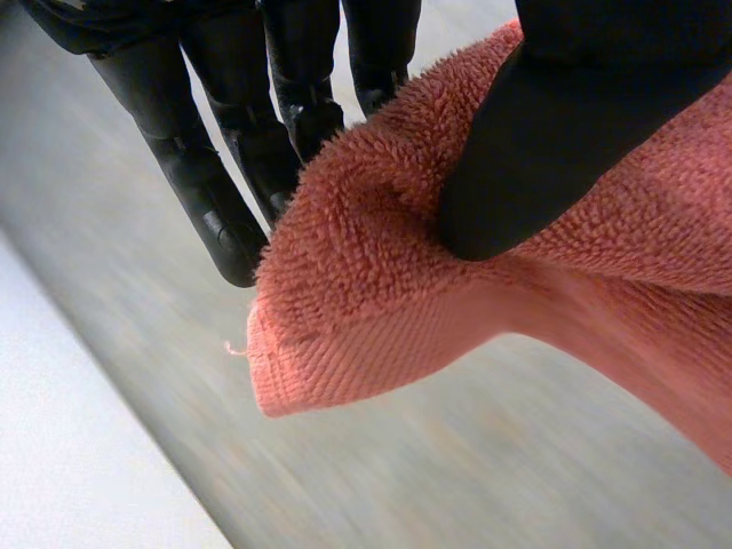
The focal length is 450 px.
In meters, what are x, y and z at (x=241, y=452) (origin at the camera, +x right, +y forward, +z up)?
(-0.159, 0.568, -0.221)

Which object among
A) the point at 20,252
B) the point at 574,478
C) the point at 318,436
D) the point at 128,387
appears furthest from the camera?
the point at 20,252

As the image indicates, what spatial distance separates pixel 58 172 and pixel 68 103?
154 millimetres

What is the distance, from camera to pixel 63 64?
90.5 centimetres

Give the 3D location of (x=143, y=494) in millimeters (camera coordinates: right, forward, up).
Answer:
(-275, 547, -266)

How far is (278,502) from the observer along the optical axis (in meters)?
0.537

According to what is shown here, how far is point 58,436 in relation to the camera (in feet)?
1.787

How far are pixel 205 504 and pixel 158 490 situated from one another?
6.1 cm

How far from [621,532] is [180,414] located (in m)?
0.536

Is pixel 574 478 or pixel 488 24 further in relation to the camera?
pixel 488 24

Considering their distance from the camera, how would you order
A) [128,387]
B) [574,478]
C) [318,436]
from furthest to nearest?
[128,387] → [318,436] → [574,478]

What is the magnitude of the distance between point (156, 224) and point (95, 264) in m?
0.125

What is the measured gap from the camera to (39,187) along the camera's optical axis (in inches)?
32.30

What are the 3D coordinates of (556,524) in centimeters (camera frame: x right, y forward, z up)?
(19.2, 45.1, -25.0)

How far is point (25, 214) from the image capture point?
2.655 feet

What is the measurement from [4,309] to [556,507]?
0.782 m

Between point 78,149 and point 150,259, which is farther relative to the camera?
point 78,149

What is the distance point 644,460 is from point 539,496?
110mm

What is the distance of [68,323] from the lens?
70.2 cm

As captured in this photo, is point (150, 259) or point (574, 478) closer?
point (574, 478)

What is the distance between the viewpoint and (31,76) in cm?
92.7

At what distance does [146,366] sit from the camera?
0.645 meters

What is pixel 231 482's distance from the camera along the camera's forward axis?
561 mm
